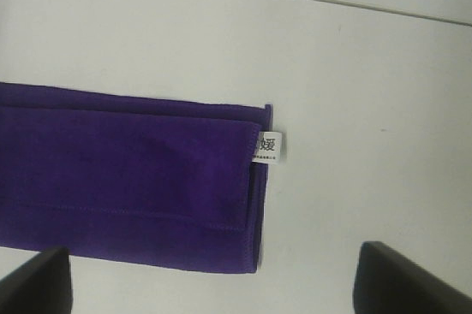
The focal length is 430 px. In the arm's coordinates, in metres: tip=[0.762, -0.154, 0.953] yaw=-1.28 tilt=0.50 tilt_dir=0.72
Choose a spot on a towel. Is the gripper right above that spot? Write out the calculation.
Towel: at (108, 180)
Going straight down, the gripper lands at: (263, 231)
Offset right in the picture ≈ -0.116 m
Offset up in the picture ≈ 0.038 m
Picture right, in the arm's axes = (cos(yaw), sin(yaw)) = (cos(-1.28), sin(-1.28)) = (0.287, -0.958)
Picture up, in the arm's axes = (-sin(yaw), cos(yaw)) = (0.958, 0.287)
Move = offset right × picture right + offset up × picture up = -0.116 × (0.287, -0.958) + 0.038 × (0.958, 0.287) = (0.003, 0.122) m
Target = tip + move = (0.762, -0.154) + (0.003, 0.122) = (0.765, -0.032) m
Length of the move = √(0.003² + 0.122²) = 0.122 m
Lined up (within 0.02 m)? 0.122 ≥ 0.02, so no
